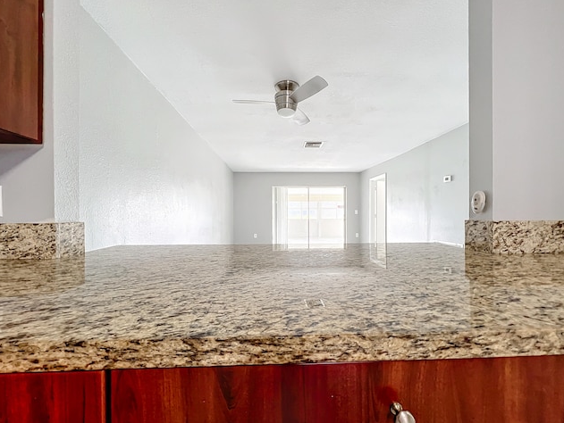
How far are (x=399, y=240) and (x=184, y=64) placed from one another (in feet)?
16.4

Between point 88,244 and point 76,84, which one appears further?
point 88,244

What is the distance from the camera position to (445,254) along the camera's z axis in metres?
1.16

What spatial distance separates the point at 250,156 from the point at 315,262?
5.44 metres

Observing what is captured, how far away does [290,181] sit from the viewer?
8763 mm

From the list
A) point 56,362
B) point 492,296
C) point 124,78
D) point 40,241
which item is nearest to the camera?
point 56,362

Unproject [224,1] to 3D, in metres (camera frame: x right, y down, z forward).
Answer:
(-0.29, -1.08, 1.64)

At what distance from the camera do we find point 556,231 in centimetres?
117

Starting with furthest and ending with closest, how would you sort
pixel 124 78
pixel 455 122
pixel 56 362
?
pixel 455 122, pixel 124 78, pixel 56 362

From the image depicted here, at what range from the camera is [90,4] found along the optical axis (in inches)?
65.3

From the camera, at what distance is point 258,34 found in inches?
76.1

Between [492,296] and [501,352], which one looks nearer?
[501,352]

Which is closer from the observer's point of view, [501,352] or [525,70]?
[501,352]

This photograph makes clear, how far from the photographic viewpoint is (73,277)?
30.7 inches

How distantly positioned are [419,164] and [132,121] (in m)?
4.53

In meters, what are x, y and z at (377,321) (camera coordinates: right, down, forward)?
(0.13, 0.15, 0.44)

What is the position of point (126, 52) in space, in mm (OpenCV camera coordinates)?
(-1051, -1078, 2152)

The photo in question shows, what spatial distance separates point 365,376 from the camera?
42 centimetres

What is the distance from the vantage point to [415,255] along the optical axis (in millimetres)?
1152

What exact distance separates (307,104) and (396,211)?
12.5 ft

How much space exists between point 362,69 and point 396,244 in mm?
1526

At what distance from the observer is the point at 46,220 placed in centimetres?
112

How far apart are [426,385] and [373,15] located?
1900 millimetres
